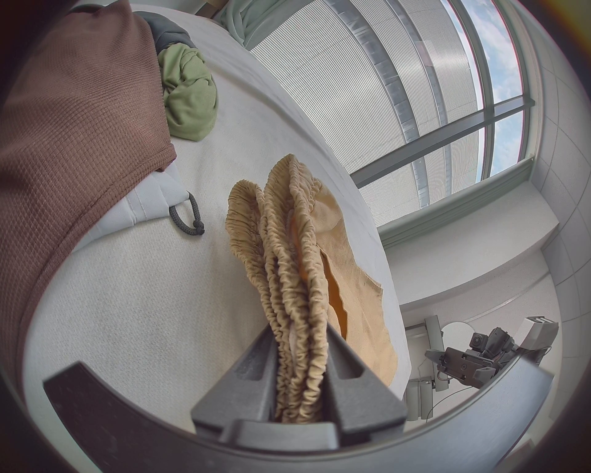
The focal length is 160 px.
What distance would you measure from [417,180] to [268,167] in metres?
1.69

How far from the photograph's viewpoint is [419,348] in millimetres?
1594

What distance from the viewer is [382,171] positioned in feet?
4.00

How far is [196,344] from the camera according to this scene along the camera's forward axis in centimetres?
7.6

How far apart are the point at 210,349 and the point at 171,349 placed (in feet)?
0.08

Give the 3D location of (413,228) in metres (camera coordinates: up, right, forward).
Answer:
(0.091, 1.419, 1.626)

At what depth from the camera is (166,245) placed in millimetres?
85

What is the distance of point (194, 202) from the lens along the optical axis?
107 millimetres

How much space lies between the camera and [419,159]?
1.11 metres

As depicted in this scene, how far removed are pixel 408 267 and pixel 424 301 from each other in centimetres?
51.3

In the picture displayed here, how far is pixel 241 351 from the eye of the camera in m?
0.10

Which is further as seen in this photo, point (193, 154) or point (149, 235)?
point (193, 154)

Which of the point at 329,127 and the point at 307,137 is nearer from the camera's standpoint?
the point at 307,137

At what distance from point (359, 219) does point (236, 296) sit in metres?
0.67

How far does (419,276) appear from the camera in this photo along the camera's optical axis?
157.2cm

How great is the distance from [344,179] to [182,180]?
2.790 ft

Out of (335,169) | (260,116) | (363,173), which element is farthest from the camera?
(363,173)

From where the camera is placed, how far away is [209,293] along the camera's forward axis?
0.10 m

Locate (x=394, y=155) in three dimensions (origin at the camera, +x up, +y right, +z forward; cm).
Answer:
(71.2, 87.2, 116.4)

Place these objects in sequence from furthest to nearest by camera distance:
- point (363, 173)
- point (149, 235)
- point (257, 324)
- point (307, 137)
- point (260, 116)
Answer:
point (363, 173)
point (307, 137)
point (260, 116)
point (257, 324)
point (149, 235)

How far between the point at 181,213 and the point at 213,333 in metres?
0.09

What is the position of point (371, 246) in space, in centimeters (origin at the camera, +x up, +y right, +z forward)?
(-4.4, 33.9, 66.5)

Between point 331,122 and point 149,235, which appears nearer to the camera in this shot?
point 149,235
